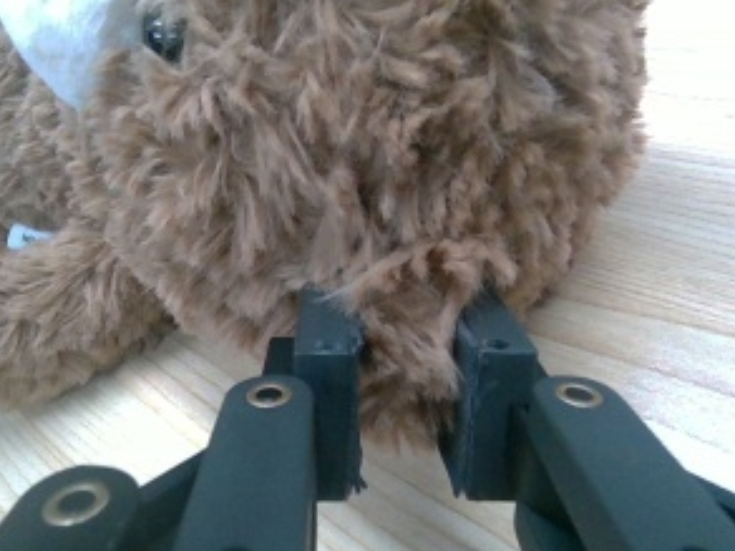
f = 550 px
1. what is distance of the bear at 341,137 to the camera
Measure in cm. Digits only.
7.6
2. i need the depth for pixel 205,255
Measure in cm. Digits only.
8.5
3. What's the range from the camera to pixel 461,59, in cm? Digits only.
7.4
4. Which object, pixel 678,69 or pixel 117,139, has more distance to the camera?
pixel 678,69
